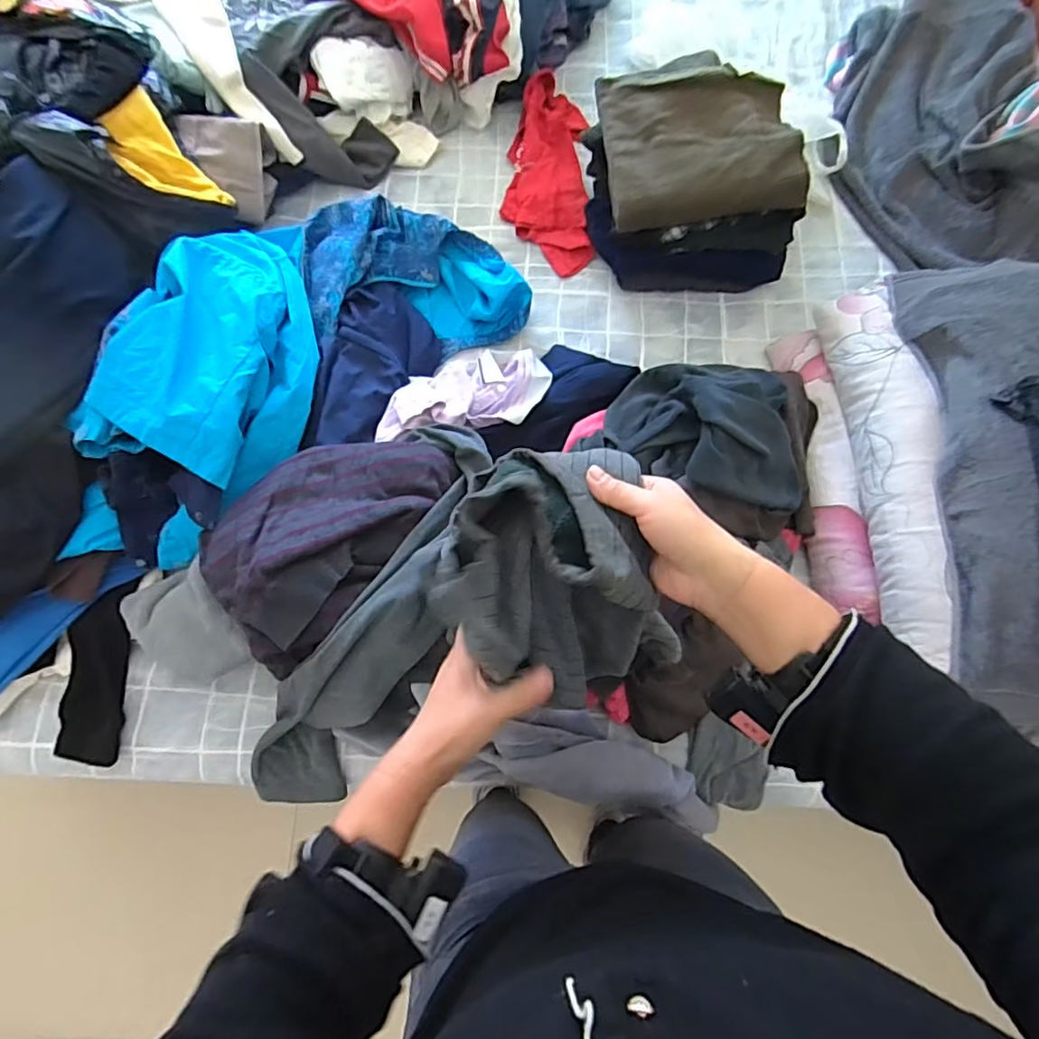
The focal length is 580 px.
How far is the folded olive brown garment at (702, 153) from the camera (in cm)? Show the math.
Opposite edges: (601, 141), (803, 141)
True size: about 33.5 cm
Apparent size = 803 - 601 = 202 px
Distance = focal length * true size / apparent size = 580 * 33.5 / 202 = 96.2 cm
